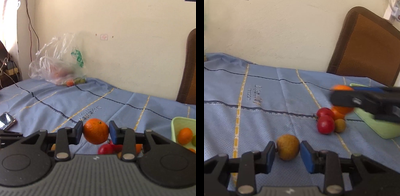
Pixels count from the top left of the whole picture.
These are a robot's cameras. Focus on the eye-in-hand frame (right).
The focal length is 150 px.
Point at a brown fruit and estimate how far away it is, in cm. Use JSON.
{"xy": [288, 149], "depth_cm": 14.7}
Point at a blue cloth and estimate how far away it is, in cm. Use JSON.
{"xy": [206, 112], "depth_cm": 20.1}
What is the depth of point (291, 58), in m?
0.48
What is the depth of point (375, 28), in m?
0.43
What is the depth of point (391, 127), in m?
0.24
